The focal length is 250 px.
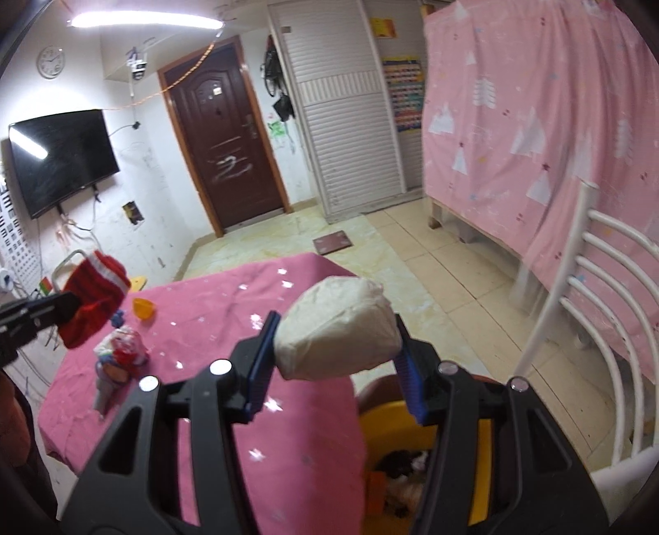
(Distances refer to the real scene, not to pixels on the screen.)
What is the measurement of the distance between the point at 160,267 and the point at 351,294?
2240mm

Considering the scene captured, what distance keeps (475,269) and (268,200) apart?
2.142m

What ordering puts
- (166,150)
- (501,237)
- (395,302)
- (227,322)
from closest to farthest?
(227,322) → (501,237) → (395,302) → (166,150)

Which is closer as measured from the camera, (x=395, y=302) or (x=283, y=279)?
(x=283, y=279)

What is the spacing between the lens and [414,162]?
2.108 metres

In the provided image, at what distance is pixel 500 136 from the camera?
35.45 inches

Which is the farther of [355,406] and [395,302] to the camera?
[395,302]

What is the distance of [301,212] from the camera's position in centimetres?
260.3

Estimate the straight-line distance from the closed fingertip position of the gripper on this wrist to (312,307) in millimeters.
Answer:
35

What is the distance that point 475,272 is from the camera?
50.65 inches

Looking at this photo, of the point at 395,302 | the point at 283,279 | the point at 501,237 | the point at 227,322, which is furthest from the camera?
the point at 395,302

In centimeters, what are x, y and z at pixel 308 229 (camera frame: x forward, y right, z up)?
(223.7, -22.0, 26.8)

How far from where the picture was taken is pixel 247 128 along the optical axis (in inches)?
87.10

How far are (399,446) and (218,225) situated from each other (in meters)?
2.731

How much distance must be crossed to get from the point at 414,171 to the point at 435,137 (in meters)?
0.832

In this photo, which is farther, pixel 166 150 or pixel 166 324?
pixel 166 150

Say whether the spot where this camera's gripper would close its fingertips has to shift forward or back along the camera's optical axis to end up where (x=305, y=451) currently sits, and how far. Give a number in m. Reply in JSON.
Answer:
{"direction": "forward", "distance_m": 0.023}

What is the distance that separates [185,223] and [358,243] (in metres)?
1.963

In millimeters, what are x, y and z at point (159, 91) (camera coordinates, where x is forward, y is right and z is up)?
(1680, -1770, 1707)

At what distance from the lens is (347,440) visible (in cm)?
18.8

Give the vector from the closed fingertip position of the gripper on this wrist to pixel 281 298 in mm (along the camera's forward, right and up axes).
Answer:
(179, -66, -11)

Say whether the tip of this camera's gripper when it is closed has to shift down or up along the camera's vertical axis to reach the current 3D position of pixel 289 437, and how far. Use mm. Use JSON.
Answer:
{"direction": "down", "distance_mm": 103}

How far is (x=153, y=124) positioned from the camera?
1.834 meters

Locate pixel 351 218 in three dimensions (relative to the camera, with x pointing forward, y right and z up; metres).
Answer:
(2.199, 0.160, 0.362)

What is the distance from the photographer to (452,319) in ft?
3.560

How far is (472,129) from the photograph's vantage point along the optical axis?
1.033 m

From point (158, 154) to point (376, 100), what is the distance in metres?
2.191
